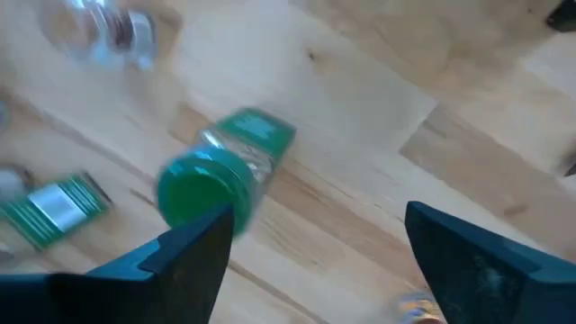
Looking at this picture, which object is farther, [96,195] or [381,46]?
[96,195]

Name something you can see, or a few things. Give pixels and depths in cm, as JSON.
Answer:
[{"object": "upright green-lidded jar", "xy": [200, 188], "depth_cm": 12.4}]

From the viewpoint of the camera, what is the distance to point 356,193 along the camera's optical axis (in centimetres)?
22.7

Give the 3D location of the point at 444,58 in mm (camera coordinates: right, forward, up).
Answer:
(97, 187, 67)

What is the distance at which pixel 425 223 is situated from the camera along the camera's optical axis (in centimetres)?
9.2

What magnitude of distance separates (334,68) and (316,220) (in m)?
0.119

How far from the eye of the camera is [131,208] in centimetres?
26.6

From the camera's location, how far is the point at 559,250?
21.6 cm

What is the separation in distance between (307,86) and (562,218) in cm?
20.7

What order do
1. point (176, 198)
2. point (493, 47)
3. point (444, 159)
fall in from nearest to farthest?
1. point (176, 198)
2. point (493, 47)
3. point (444, 159)

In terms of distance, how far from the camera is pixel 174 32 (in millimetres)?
208

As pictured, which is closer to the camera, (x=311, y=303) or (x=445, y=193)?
(x=445, y=193)

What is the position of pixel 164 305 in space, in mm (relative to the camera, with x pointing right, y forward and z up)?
(-27, 61, -30)

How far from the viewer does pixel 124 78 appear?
22.5 centimetres

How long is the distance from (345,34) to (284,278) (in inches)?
8.19

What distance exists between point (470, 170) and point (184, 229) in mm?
202

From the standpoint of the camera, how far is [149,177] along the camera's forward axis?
25.2 centimetres

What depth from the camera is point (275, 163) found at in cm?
16.2
